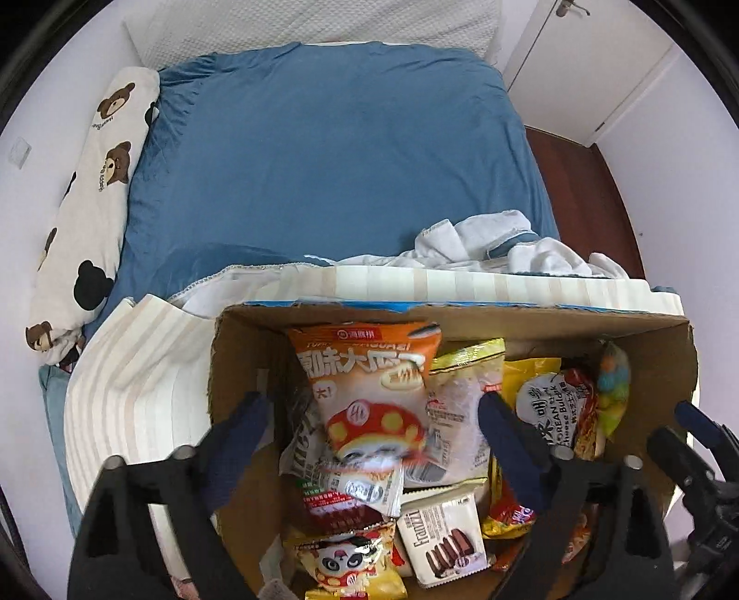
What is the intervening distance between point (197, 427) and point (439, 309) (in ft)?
0.657

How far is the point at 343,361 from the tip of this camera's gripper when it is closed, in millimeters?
17

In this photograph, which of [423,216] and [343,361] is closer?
[343,361]

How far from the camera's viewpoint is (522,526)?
0.156 meters

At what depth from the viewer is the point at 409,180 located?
589mm

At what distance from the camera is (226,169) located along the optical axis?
0.590 metres

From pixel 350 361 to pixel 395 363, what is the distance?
0.071 ft

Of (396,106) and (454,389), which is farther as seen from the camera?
(396,106)

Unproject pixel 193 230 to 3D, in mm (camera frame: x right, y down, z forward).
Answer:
(-412, -199, 560)

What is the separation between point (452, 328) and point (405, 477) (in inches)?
4.22

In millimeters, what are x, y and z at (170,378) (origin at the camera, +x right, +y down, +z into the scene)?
(-167, 54, 193)

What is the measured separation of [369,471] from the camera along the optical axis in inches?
6.36

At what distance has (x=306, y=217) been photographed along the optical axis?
0.564 metres

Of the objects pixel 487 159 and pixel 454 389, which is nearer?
pixel 454 389

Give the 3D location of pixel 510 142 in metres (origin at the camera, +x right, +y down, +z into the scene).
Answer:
(0.410, -0.494, 0.631)

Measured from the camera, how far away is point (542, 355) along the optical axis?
19.6cm

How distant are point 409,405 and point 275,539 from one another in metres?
0.155

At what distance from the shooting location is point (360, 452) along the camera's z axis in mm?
134

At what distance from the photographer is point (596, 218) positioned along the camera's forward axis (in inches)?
44.69

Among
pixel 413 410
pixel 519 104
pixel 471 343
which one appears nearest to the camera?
pixel 413 410

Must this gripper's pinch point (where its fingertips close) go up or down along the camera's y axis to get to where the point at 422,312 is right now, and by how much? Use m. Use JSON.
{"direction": "up", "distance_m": 0.036}

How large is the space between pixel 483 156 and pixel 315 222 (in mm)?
475

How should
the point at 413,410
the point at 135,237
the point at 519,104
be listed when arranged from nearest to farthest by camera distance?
the point at 413,410 → the point at 135,237 → the point at 519,104

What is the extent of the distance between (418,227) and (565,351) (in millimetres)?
430

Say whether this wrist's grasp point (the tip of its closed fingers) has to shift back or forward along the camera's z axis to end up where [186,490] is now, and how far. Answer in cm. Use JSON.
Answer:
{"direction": "back", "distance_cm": 7.7}

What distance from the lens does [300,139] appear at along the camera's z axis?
0.607 metres

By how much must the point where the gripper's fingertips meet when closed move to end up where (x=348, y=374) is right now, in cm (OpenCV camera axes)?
(-0.9, -0.6, 0.4)
